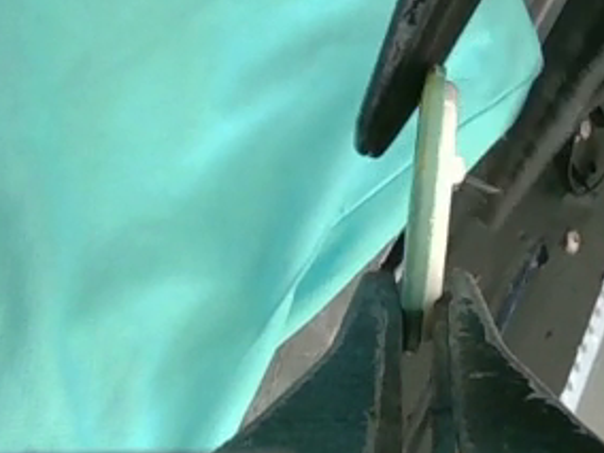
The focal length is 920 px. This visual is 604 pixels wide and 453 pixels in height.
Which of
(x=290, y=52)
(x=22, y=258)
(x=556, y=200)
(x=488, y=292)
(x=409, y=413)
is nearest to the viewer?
(x=409, y=413)

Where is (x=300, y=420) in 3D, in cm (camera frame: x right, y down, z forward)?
(0.0, 1.8, 8.9)

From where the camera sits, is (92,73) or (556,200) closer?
(92,73)

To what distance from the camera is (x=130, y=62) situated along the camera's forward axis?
28.6cm

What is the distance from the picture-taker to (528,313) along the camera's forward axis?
0.40 meters

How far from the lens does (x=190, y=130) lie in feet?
0.97

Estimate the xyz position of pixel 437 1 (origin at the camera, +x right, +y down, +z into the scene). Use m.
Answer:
(0.020, -0.033, 0.131)

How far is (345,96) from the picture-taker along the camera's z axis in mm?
329

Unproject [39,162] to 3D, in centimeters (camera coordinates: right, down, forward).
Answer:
(-7.0, -1.8, 26.0)

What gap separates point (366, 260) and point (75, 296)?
0.354ft

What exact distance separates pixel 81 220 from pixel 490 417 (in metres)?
0.20

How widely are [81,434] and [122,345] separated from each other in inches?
1.06

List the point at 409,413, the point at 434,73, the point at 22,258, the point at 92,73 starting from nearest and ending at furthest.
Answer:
the point at 409,413, the point at 434,73, the point at 22,258, the point at 92,73

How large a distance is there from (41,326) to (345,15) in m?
0.16

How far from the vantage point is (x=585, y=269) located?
43.3cm

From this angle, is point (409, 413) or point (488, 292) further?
point (488, 292)

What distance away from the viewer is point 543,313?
409mm

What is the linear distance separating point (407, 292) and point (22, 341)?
14.8 cm

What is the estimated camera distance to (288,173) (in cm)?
31.1

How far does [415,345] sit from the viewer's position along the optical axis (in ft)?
0.35

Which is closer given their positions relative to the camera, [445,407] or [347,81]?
[445,407]

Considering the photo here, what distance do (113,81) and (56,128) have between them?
0.97 inches

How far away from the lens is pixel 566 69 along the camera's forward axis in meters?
0.13
